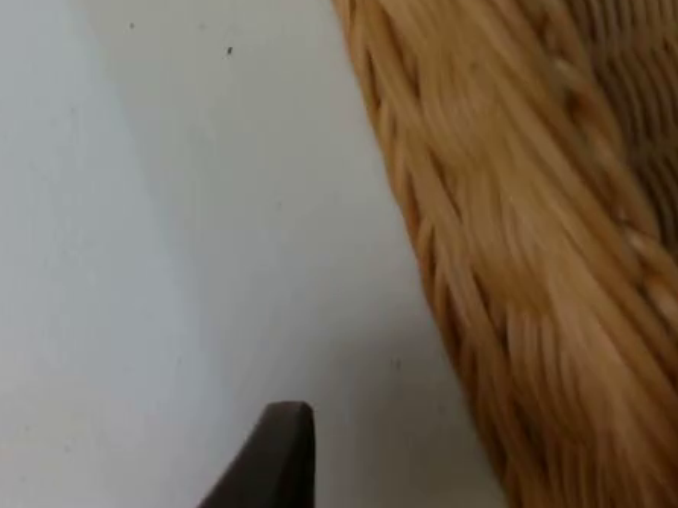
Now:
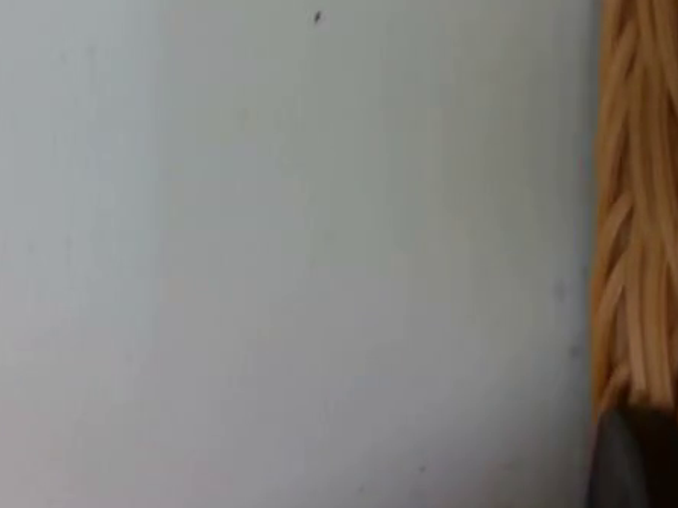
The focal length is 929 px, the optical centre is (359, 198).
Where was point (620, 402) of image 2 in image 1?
on the gripper
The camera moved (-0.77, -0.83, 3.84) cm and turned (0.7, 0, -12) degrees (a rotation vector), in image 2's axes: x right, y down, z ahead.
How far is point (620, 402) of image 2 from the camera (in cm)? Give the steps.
Same point in image 1: it moves with the camera, so can't triangulate
Depth ≈ 11.5 cm
